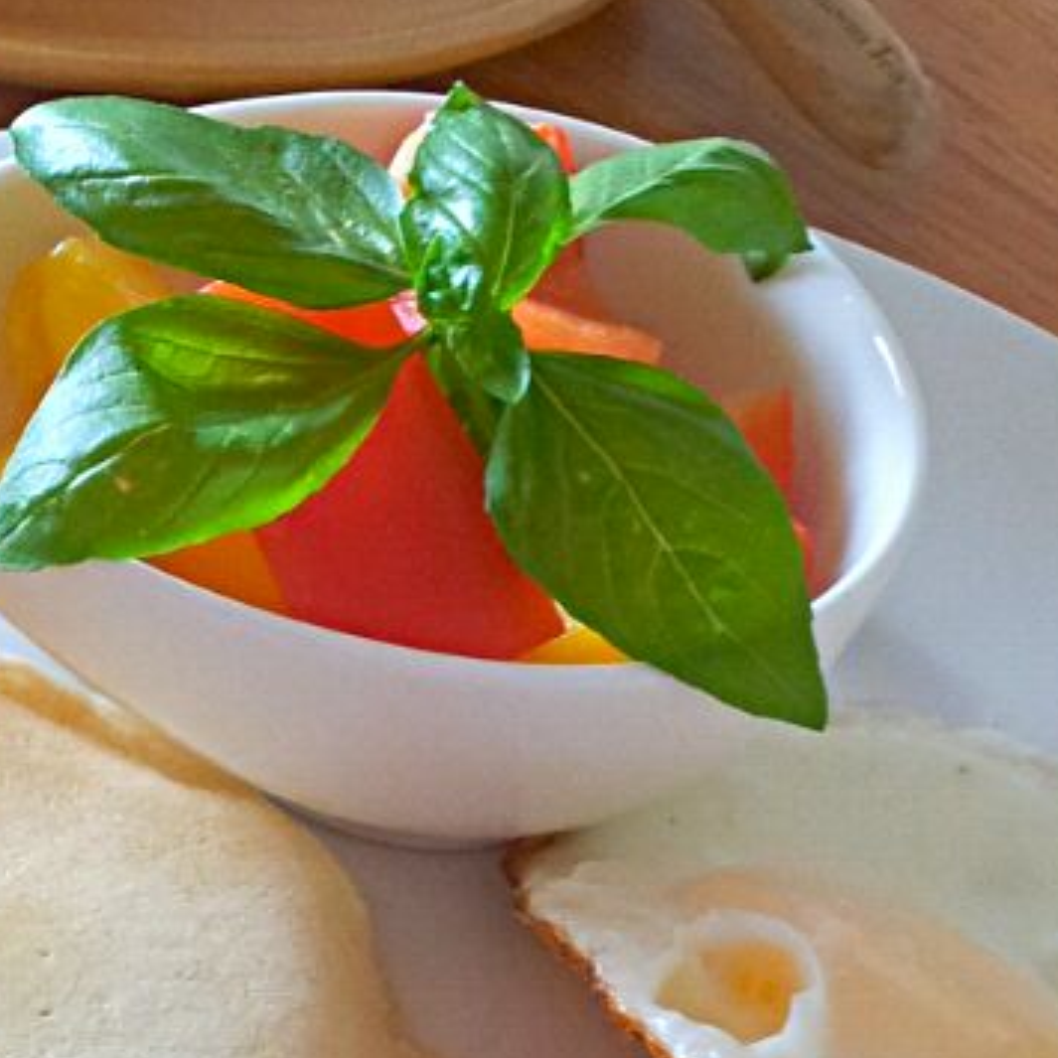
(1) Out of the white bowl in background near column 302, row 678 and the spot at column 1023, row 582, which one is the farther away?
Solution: The spot at column 1023, row 582 is the farther one.
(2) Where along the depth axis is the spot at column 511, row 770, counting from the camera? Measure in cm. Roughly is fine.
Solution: Estimated at 42 cm.
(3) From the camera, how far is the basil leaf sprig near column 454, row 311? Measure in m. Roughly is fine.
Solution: Somewhere near 0.41 m.
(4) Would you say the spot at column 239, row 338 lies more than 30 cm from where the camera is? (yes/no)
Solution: Yes
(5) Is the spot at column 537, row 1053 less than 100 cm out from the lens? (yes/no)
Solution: Yes
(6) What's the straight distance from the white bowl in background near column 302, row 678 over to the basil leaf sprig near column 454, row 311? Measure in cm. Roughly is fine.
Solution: About 3 cm, straight-line.
